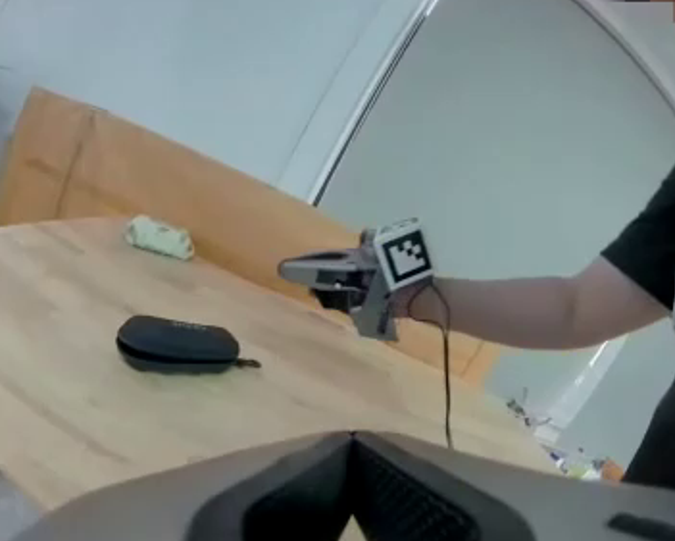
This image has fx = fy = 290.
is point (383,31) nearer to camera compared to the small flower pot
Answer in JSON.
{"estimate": null}
